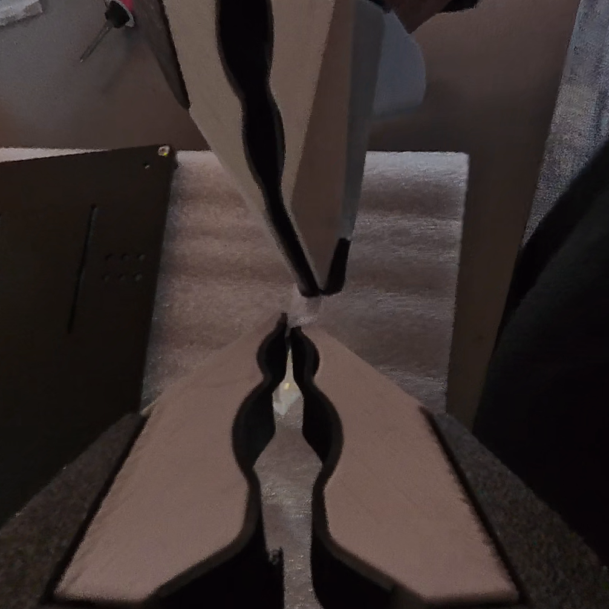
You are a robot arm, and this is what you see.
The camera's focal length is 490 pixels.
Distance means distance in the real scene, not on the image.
For the log: distance between the spot at pixel [493, 424] and the spot at pixel [256, 530]?
Answer:
132 mm
Is it the spot at pixel [47, 421] or the spot at pixel [65, 510] that's farther from the camera?
Answer:
the spot at pixel [47, 421]
what is distance of the spot at pixel [365, 588] to the camera
Answer:
64 mm
